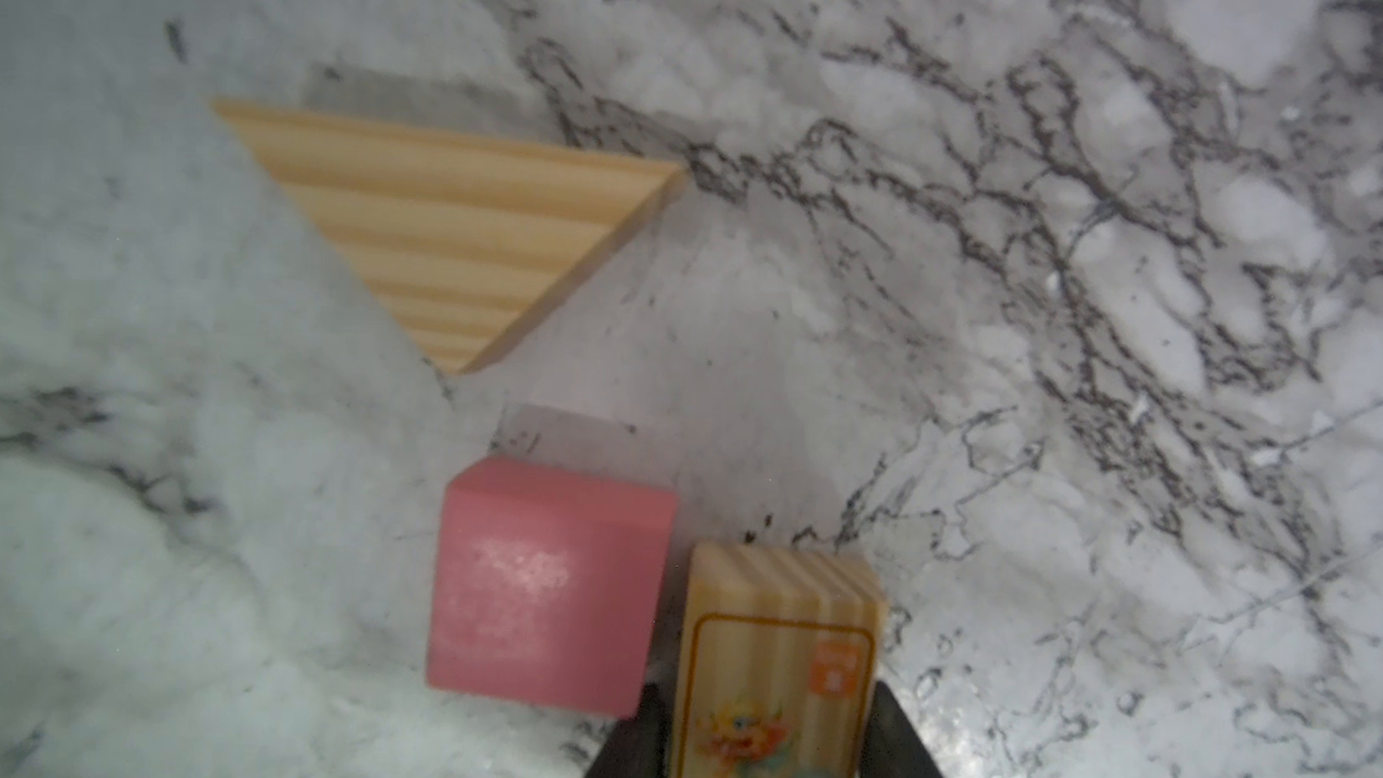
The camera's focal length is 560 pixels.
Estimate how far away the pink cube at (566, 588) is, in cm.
7.5
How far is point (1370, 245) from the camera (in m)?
0.089
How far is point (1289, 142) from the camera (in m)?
0.086
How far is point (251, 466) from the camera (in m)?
0.087
